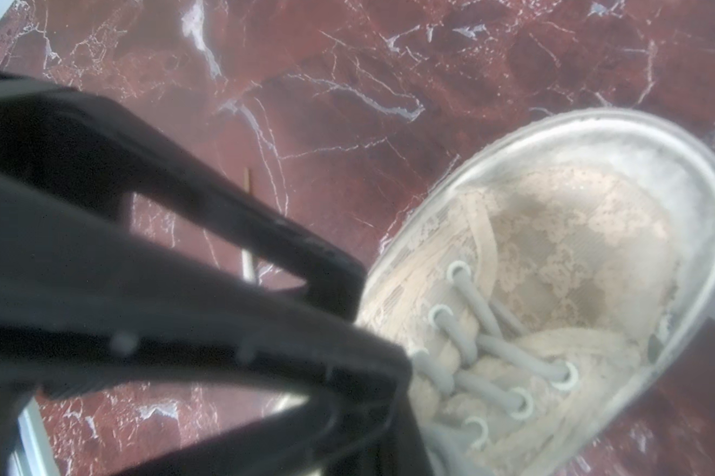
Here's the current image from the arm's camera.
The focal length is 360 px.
To land the fingertips on the marble near (335,39), translate the gripper 0.024 m to the left, 0.062 m up and 0.177 m forward.
The shoe near (548,279) is positioned to the gripper's right.
The shoe near (548,279) sits 0.133 m from the camera.
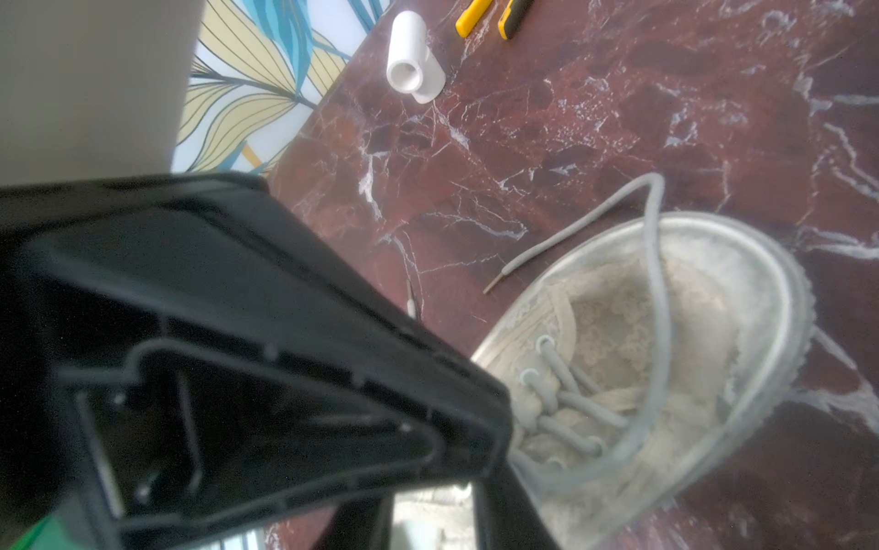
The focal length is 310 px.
To land the fingertips on the marble near (728,94), translate the gripper 0.166 m to the right, 0.093 m up and 0.135 m forward.
The white pipe fitting near (416,75) is positioned to the gripper's left.
The white pipe fitting near (416,75) sits 0.285 m from the camera.
